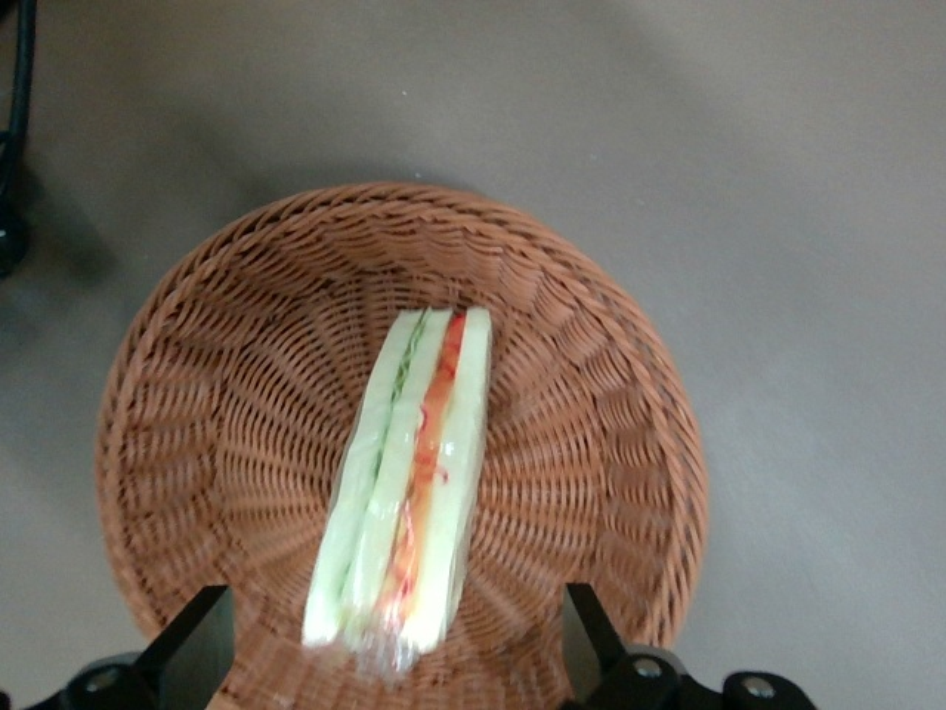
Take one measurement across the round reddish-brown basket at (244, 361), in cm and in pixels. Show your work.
Actual size ~ 28.5 cm
Edges: (98, 444), (699, 448)
Size in pixels = sqrt((699 - 98)**2 + (448 - 444)**2) = 601 px
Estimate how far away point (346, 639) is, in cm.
19.2
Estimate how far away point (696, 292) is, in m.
0.290
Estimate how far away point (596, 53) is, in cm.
28.3
